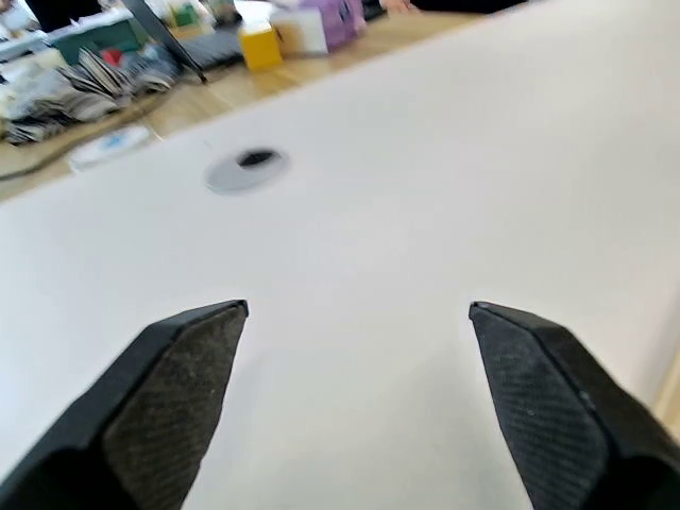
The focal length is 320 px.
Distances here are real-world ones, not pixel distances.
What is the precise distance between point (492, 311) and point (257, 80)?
19.99 inches

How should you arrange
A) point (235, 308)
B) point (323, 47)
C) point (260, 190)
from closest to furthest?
point (235, 308), point (260, 190), point (323, 47)

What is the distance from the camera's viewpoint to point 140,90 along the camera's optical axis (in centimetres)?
49.4

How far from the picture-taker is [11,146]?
1.512 ft

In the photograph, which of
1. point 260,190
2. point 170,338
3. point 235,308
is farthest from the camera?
point 260,190

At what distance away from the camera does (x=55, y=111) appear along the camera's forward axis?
44.3 centimetres

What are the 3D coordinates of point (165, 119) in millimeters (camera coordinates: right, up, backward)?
(-237, 205, -411)

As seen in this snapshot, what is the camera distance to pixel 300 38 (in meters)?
0.48

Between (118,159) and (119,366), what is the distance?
0.33m

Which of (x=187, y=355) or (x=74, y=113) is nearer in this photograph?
(x=187, y=355)

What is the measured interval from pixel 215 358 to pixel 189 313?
13 mm

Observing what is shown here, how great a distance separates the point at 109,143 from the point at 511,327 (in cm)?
46.7

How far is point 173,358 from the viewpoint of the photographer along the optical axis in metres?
0.06

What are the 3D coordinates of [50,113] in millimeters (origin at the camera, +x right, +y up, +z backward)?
(-413, 230, -437)

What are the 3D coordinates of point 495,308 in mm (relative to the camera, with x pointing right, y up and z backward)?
(39, -8, -86)

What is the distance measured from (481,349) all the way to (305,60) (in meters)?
0.54

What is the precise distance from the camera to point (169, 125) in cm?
39.1

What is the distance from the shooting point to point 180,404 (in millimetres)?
65

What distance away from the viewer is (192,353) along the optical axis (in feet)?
0.23

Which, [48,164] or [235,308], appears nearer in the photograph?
[235,308]

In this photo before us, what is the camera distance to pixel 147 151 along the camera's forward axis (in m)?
0.31

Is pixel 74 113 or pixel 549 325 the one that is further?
pixel 74 113

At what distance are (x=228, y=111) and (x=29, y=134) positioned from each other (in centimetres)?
29.8
